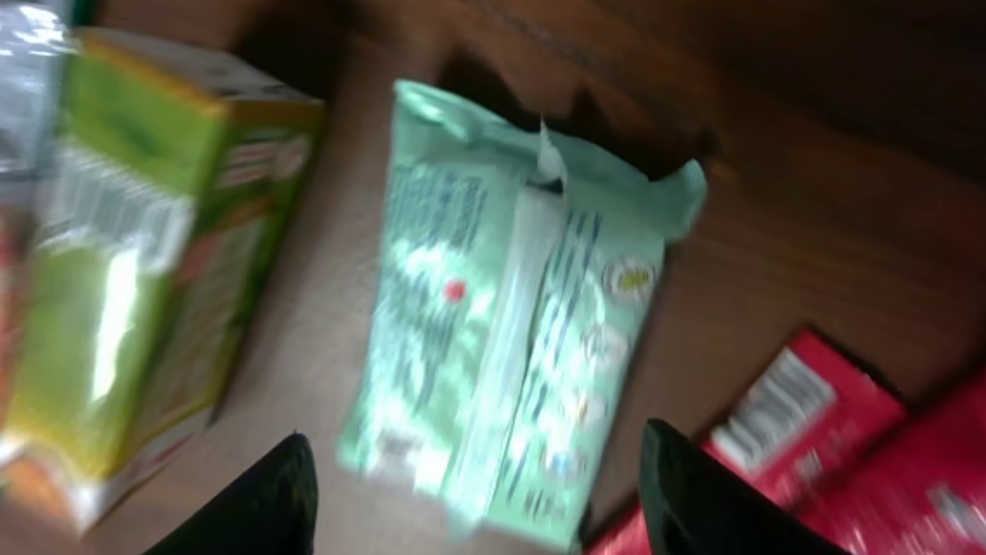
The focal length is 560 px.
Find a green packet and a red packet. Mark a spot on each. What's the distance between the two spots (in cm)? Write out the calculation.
Green packet: pixel (531, 228), depth: about 13.6 cm
Red packet: pixel (817, 410), depth: about 14.9 cm
Gap across the image: about 9.2 cm
Depth gap = 14.9 - 13.6 = 1.3 cm
Total distance = sqrt(gap across the image^2 + depth gap^2) = sqrt(9.2^2 + 1.3^2) = 9.3 cm
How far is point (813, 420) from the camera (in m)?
0.149
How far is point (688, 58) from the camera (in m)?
0.143
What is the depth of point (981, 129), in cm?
13.3
